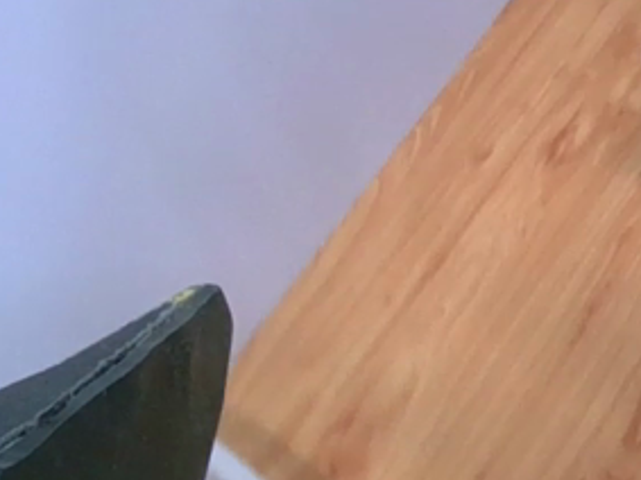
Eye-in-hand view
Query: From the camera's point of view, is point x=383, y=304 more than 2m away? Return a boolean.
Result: false
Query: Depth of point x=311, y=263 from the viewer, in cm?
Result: ~86.8cm
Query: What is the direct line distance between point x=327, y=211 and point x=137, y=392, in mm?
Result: ~752mm
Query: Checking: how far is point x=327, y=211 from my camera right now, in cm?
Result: ~86.8cm
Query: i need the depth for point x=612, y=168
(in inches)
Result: ~29.7in
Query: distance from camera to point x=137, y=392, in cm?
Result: ~11.8cm
